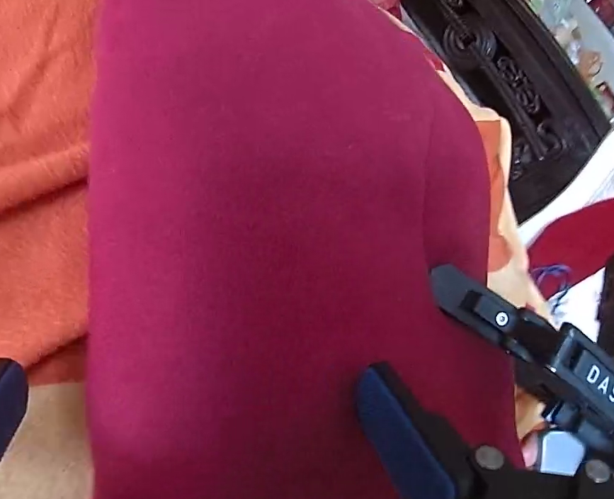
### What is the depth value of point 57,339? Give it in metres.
0.12 m

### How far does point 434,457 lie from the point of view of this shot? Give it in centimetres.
8 cm

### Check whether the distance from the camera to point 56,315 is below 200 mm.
yes

